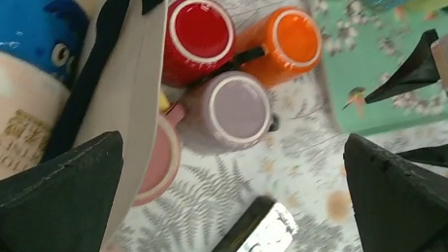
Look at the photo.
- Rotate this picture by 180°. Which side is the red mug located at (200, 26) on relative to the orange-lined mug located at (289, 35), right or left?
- right
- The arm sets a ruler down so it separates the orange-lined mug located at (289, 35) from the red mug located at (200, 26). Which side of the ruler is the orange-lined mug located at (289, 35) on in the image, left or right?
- right
